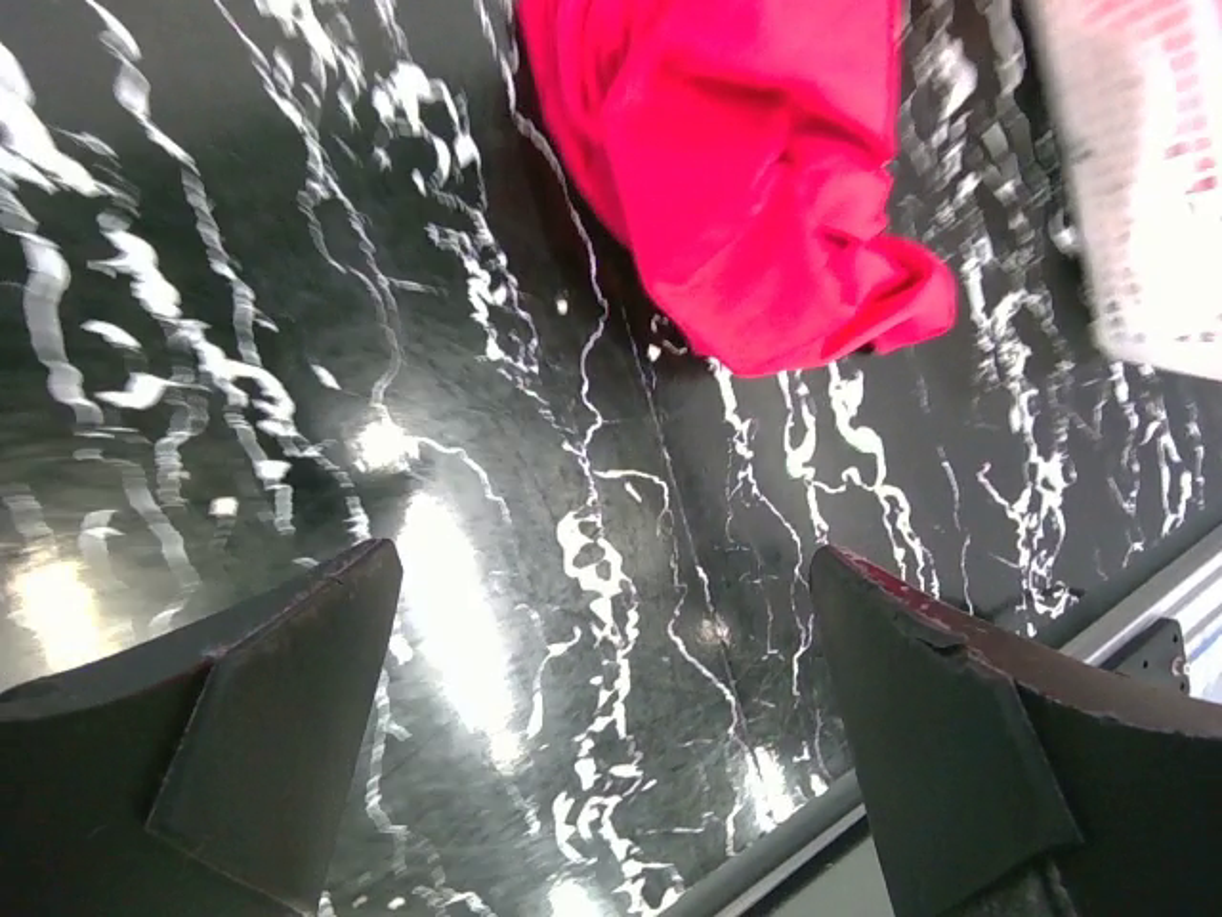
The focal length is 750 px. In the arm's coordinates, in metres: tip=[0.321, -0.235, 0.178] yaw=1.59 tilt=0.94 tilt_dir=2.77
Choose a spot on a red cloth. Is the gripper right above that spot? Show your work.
Red cloth: pixel (722, 128)
Spot straight below the gripper: (414, 504)
Offset right in the image ≈ 0.084 m
Offset up in the image ≈ 0.132 m
Image right, in the arm's axes = (cos(yaw), sin(yaw)) = (cos(1.59), sin(1.59)) = (-0.019, 1.000)
Image up, in the arm's axes = (-sin(yaw), cos(yaw)) = (-1.000, -0.019)
Move = offset right × image right + offset up × image up = 0.084 × (-0.019, 1.000) + 0.132 × (-1.000, -0.019) = (-0.134, 0.081) m
Target = tip + move = (0.321, -0.235) + (-0.134, 0.081) = (0.187, -0.154) m
Distance to move = √((-0.134)² + 0.081²) = 0.157 m
Lined up (within 0.02 m)? 0.157 ≥ 0.02, so no
